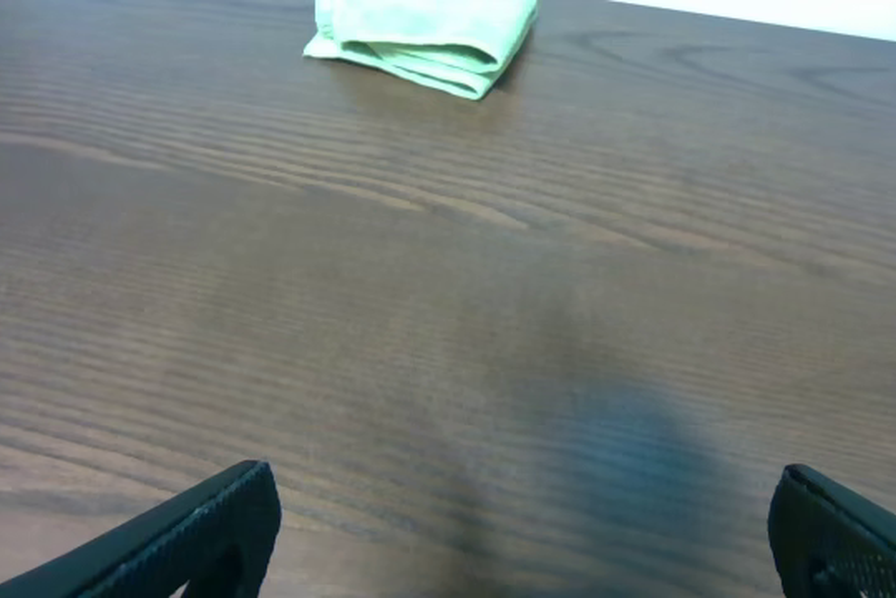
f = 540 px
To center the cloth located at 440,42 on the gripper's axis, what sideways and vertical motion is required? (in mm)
57 mm to the left / 69 mm up.
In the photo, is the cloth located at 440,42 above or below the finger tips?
Above.
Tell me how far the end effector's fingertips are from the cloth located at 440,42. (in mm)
364 mm.
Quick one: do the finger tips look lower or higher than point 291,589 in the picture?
Higher.
